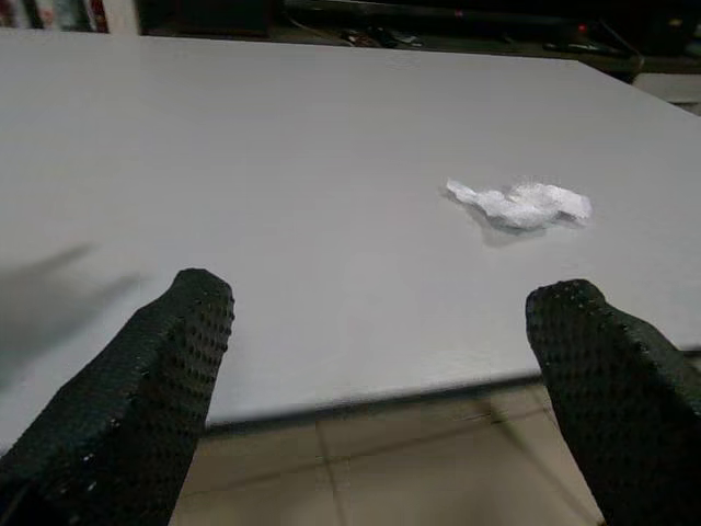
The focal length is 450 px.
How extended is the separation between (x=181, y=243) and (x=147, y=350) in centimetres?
22.8

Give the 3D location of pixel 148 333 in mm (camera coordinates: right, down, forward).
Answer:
(-32, 12, 70)

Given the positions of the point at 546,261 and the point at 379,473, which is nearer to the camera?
the point at 546,261

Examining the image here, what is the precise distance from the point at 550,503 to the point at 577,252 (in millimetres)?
739

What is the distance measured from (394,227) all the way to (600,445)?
25.1 centimetres

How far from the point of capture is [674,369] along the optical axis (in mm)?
65

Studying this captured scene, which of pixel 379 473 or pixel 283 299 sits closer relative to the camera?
pixel 283 299

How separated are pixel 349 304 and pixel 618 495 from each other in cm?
18.8

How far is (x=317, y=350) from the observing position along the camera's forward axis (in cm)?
22.5

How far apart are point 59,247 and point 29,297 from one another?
44mm

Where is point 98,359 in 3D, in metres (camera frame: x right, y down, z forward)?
(-0.038, 0.015, 0.067)

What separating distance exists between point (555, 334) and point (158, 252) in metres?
0.242

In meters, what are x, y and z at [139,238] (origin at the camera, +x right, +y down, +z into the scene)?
(-0.133, -0.013, 0.282)

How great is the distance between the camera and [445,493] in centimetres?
85.4

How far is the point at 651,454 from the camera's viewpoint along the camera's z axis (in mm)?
65

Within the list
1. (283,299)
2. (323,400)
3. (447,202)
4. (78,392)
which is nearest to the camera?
(78,392)

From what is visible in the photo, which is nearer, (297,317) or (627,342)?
(627,342)

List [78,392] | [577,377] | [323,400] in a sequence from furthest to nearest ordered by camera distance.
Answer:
1. [323,400]
2. [577,377]
3. [78,392]

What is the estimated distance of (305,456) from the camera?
89.6 centimetres

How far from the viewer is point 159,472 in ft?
0.220

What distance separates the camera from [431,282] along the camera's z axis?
0.276 m

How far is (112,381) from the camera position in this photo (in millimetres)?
62

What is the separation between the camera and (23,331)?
0.217 m
